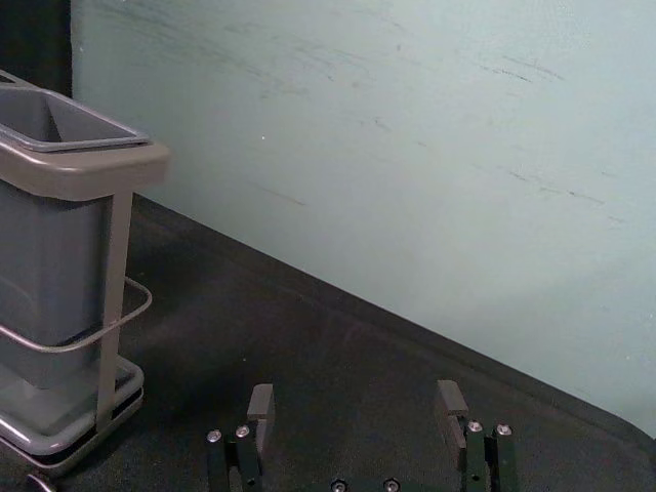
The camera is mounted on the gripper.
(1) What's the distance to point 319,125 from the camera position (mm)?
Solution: Roughly 722 mm from the viewpoint.
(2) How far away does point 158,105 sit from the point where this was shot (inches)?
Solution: Roughly 32.1 in.
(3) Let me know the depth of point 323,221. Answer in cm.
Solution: 79.3 cm.
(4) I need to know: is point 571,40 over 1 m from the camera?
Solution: No
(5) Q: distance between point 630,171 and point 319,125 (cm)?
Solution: Close to 48.8 cm.
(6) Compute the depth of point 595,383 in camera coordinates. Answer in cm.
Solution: I'd say 72.9 cm.
